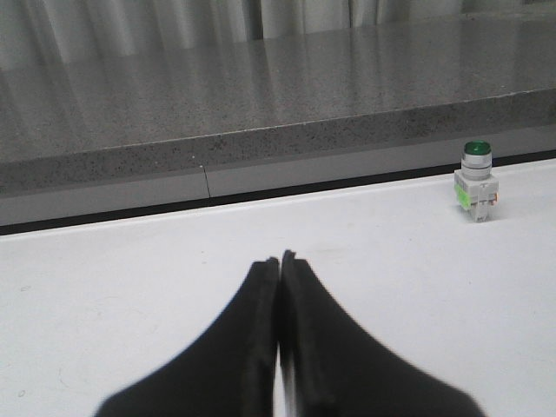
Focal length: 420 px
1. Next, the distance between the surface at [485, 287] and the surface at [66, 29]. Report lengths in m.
1.041 metres
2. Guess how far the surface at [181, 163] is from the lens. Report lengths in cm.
51.1 centimetres
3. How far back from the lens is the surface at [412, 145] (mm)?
523 millimetres
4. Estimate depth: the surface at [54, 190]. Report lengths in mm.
512 millimetres
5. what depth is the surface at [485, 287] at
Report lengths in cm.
36.6 centimetres
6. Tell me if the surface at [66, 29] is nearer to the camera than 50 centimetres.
nope
